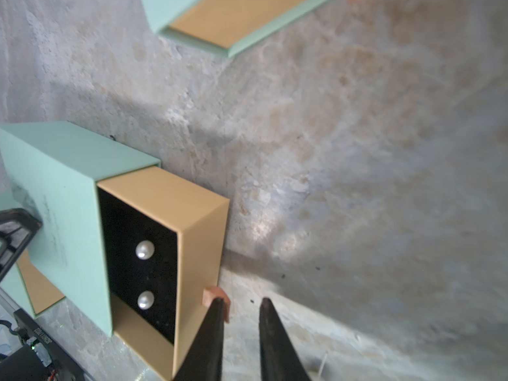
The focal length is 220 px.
the part-open drawer located at 194,220 offset above or below gripper aim (wrist camera): Up: 4.1 centimeters
the jewelry box located at 56,207 position wrt fingertips: Left: 9.7 centimeters, up: 2.9 centimeters, forward: 3.2 centimeters
hand lateral shift for the part-open drawer located at 194,220: Left: 1.9 centimeters
